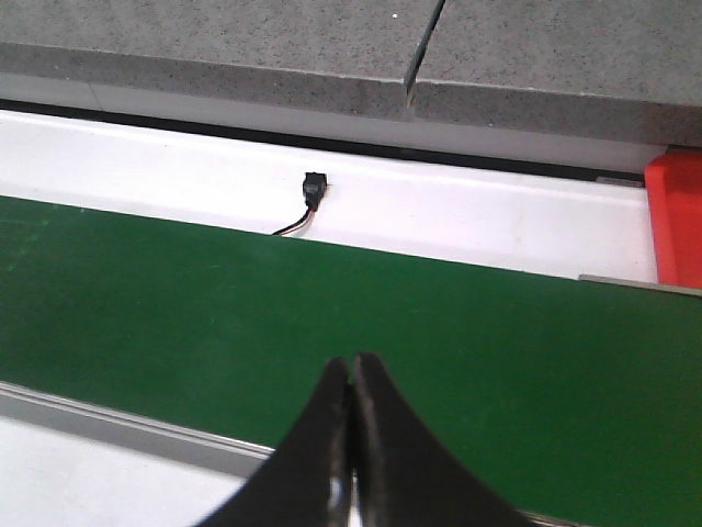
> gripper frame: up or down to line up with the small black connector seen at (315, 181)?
down
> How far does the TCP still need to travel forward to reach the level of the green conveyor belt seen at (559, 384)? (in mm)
161
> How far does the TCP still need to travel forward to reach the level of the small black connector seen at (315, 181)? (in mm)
398
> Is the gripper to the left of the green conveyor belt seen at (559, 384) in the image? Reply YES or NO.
YES
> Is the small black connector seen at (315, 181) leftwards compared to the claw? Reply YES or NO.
YES
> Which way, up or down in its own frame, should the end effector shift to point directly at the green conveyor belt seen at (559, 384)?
down
